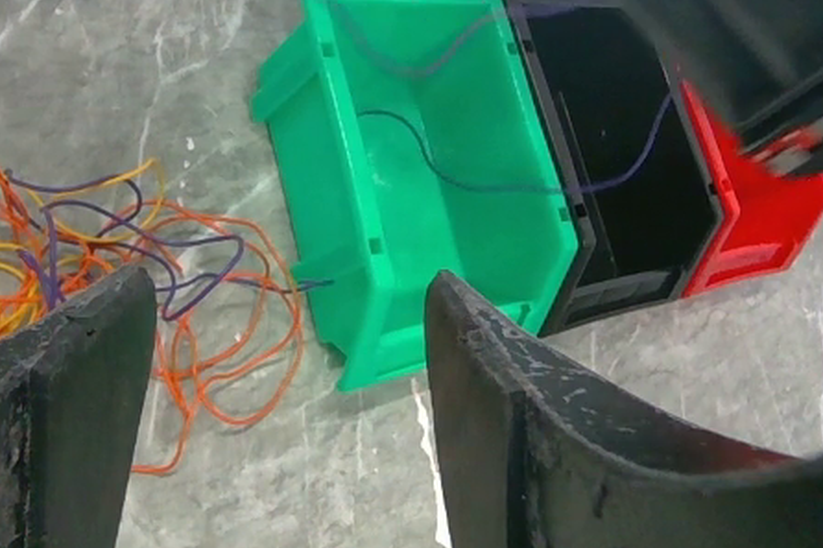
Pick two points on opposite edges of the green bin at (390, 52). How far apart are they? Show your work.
True size ≈ 13.3 cm
Opposite edges: (286, 200), (540, 121)
Size in pixels = sqrt((540 - 286)^2 + (200 - 121)^2) = 266 px
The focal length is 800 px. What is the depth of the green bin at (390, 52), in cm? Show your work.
Depth = focal length * true size / size in pixels = 800 * 13.3 / 266 = 40.0 cm
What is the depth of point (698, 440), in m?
0.073
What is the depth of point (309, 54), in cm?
36.1
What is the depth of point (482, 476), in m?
0.096
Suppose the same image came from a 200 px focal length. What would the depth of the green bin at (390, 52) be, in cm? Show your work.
Depth = focal length * true size / size in pixels = 200 * 13.3 / 266 = 10.0 cm
